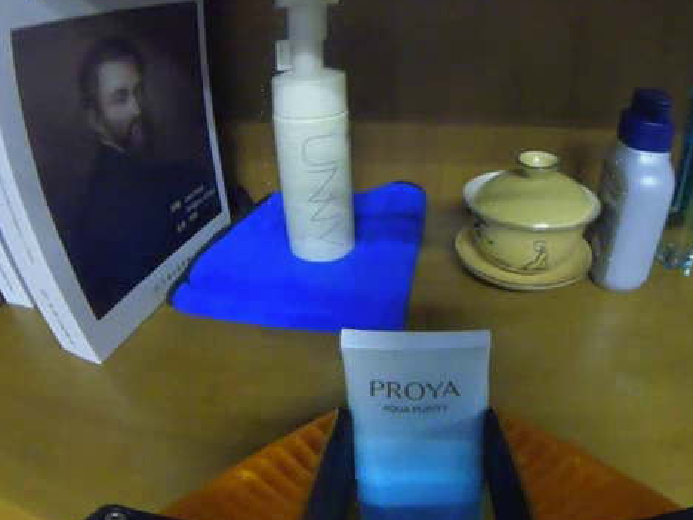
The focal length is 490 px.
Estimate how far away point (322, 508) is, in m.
0.085
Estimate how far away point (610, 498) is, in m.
0.081
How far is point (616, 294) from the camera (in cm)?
28.7
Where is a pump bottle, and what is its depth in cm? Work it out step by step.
Position in the image: (313, 142)
Endpoints: (275, 127), (349, 123)
Apparent size = sqrt((349 - 275)**2 + (127 - 123)**2) = 74 px
Physical size ~ 4.2 cm
Depth = focal length * physical size / apparent size = 490 * 4.2 / 74 = 27.8 cm
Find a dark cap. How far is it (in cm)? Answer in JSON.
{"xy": [646, 128], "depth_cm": 24.1}
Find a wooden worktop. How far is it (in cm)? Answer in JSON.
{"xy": [640, 387], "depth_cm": 21.1}
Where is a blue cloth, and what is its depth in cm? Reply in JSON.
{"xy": [314, 276], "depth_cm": 27.2}
